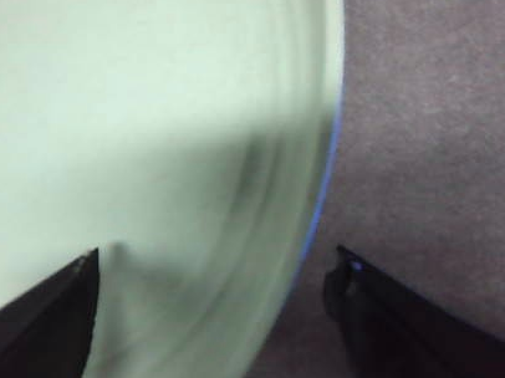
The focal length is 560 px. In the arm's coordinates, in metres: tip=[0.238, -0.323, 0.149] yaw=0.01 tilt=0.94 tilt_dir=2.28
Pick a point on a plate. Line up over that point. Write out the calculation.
Plate: pixel (82, 102)
Spot straight below the gripper: (215, 267)
Error right in the image ≈ -0.041 m
Error up in the image ≈ 0.051 m
Image right, in the arm's axes = (cos(yaw), sin(yaw)) = (cos(0.01), sin(0.01)) = (1.000, 0.010)
Image up, in the arm's axes = (-sin(yaw), cos(yaw)) = (-0.010, 1.000)
Move = error right * image right + error up * image up = -0.041 * (1.000, 0.010) + 0.051 * (-0.010, 1.000) = (-0.042, 0.051) m
Goal = tip + move = (0.238, -0.323) + (-0.042, 0.051) = (0.196, -0.272) m
Length of the move = sqrt((-0.042)^2 + 0.051^2) = 0.066 m
Lined up to begin with (within 0.02 m)? 0.066 >= 0.02, so no
